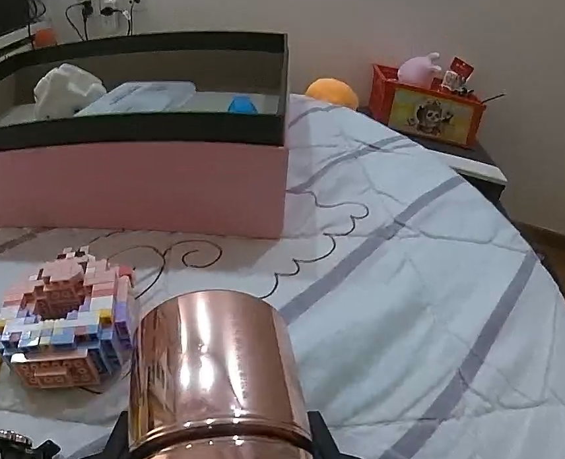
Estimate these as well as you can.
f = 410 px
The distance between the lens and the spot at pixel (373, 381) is 0.125 meters.
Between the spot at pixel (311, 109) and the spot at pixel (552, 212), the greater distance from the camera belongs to the spot at pixel (552, 212).
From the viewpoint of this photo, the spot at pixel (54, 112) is 0.238 meters away.
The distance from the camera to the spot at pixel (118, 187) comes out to 0.171 meters.
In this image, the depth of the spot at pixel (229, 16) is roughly 1.172 meters.
